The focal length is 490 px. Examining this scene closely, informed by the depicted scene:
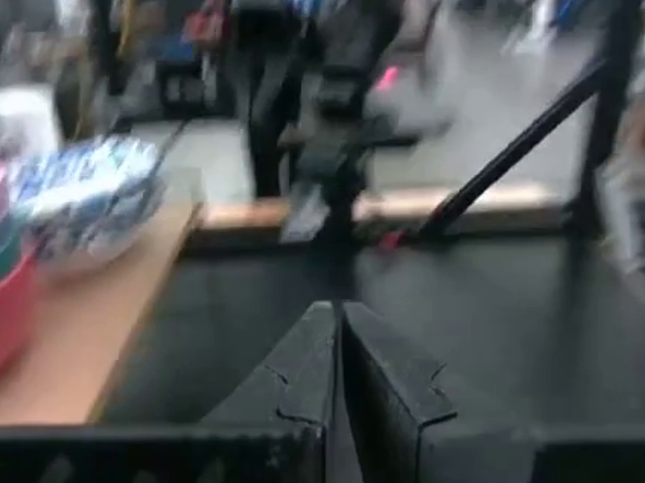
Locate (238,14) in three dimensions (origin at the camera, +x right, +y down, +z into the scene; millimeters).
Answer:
(-70, -188, 401)

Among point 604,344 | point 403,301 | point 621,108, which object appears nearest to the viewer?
point 604,344

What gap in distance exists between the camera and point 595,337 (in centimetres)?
52.7

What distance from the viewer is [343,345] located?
0.093 m

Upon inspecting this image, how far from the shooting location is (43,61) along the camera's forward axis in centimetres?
352.9

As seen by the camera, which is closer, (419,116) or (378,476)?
(378,476)

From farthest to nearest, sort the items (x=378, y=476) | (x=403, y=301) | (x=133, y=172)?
(x=403, y=301), (x=133, y=172), (x=378, y=476)

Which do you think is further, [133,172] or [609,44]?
[609,44]

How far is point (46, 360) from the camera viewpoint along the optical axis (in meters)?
0.305

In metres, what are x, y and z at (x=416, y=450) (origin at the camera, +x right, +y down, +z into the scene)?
(0.011, 0.026, 0.061)

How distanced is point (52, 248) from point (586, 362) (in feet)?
1.614

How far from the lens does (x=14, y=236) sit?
0.892ft

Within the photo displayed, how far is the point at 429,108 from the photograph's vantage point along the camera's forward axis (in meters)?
1.155

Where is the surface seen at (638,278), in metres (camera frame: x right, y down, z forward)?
(0.383, 0.045, 0.619)

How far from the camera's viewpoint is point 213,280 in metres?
0.654

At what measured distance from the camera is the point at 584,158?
0.703 meters

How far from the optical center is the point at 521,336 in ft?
1.749

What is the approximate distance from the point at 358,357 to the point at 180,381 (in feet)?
1.479

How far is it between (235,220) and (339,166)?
0.210 meters

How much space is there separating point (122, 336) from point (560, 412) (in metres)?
0.373

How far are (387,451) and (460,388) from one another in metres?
0.015

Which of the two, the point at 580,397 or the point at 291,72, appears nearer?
the point at 291,72

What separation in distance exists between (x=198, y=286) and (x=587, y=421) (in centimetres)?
45.4
